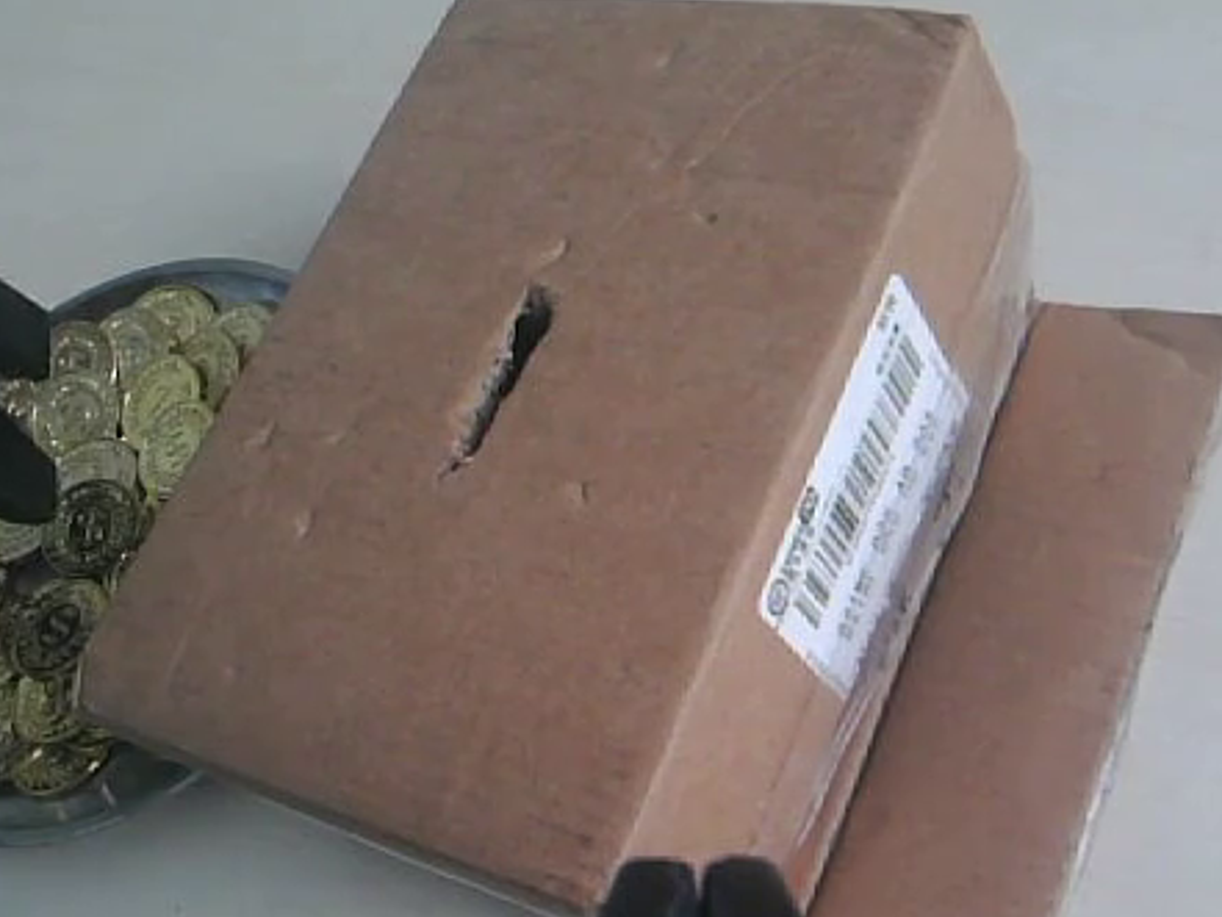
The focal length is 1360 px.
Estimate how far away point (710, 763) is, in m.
0.244
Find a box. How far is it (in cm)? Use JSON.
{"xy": [533, 572], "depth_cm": 25.6}
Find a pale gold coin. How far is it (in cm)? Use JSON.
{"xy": [170, 383], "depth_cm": 45.1}
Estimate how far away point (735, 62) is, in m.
0.295
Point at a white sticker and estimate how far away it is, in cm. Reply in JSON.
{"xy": [896, 425], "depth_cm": 27.8}
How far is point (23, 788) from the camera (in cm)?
40.5
